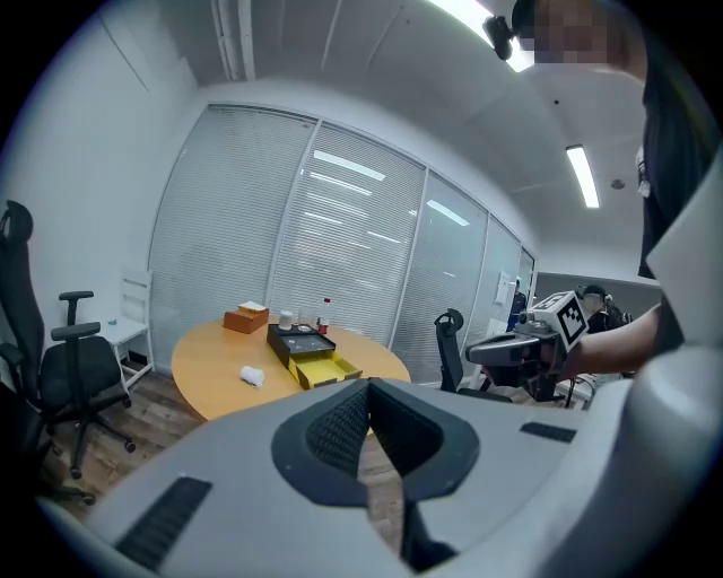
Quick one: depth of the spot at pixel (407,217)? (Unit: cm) 144.1
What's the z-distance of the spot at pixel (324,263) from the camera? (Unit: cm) 127.8
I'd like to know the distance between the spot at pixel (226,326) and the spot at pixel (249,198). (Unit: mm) 948
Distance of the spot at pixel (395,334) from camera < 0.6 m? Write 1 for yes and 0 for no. 0
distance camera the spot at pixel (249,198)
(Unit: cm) 103.5
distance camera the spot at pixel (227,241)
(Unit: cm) 102.7
